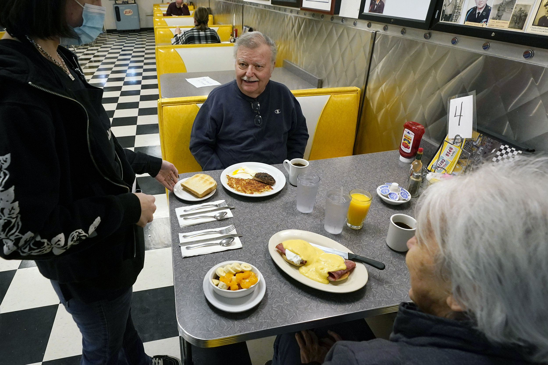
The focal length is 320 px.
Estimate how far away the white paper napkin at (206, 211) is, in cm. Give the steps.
Opposite edges: (177, 217), (234, 207)
Actual size ≈ 22.1 cm
Apparent size = sqrt((234 - 177)^2 + (217 - 207)^2) = 58 px
Distance from the camera = focal length * actual size / apparent size = 320 * 22.1 / 58 = 121.9 cm
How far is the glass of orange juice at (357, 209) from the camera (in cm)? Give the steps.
Opposite edges: (361, 189), (356, 229)
Actual size ≈ 14.8 cm
Apparent size = sqrt((361 - 356)^2 + (229 - 189)^2) = 40 px
Distance from the camera = focal length * actual size / apparent size = 320 * 14.8 / 40 = 118.4 cm
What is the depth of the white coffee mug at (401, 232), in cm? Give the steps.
Opposite edges: (404, 214), (397, 251)
Actual size ≈ 12.7 cm
Apparent size = sqrt((404 - 397)^2 + (251 - 214)^2) = 38 px
Distance from the camera = focal length * actual size / apparent size = 320 * 12.7 / 38 = 106.9 cm
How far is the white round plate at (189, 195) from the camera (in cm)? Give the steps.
Opposite edges: (176, 183), (209, 197)
Actual size ≈ 14.9 cm
Apparent size = sqrt((209 - 176)^2 + (197 - 183)^2) = 36 px
Distance from the camera = focal length * actual size / apparent size = 320 * 14.9 / 36 = 132.4 cm
